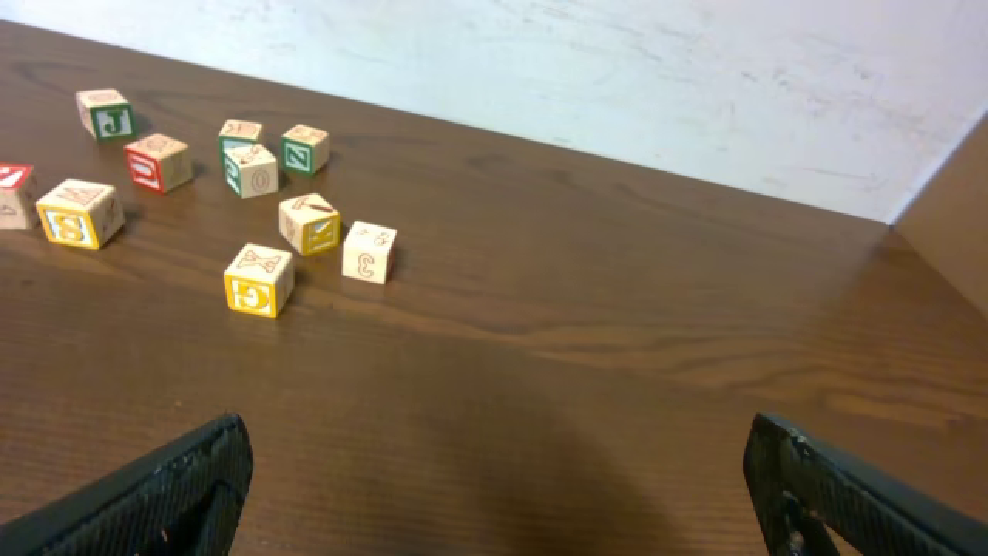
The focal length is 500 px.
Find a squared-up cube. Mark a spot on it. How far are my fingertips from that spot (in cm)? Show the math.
Where the fingertips would meet: at (488, 459), depth ≈ 9.5 cm
Squared-up cube: at (258, 277), depth ≈ 29.1 cm
Ahead = object depth - fingertip depth = 29.1 - 9.5 = 19.6 cm
Right of the fingertips ≈ -13.4 cm
Down from the fingertips ≈ -3.4 cm
Total distance = √(ahead² + right² + down²) = √(19.6² + (-13.4)² + (-3.4)²) = 24.0 cm
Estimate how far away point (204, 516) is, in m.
0.083
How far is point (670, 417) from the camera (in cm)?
31.5
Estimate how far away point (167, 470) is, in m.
0.071
